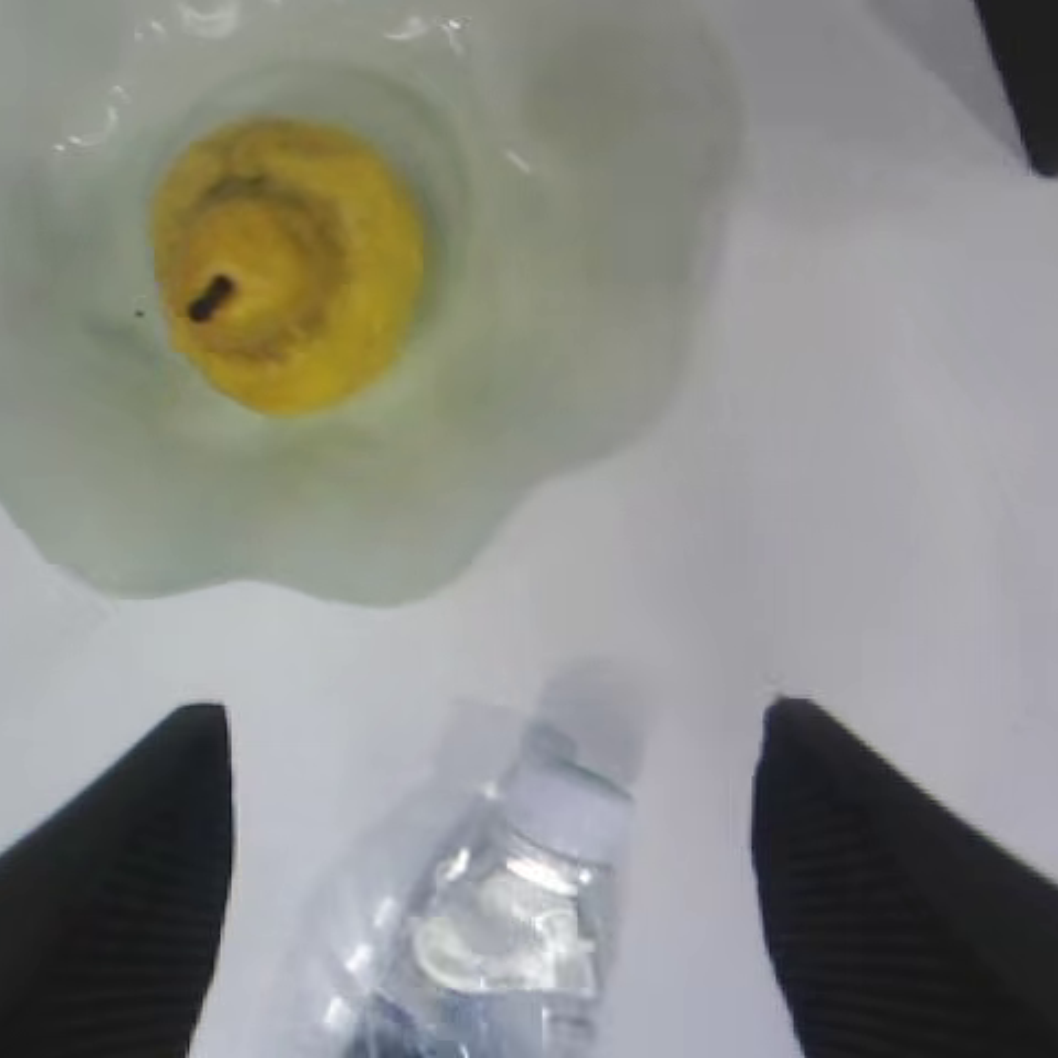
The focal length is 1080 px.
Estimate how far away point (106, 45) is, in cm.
30.1
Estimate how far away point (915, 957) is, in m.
0.081
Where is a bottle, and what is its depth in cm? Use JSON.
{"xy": [503, 946], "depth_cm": 26.6}
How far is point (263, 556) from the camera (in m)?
0.309
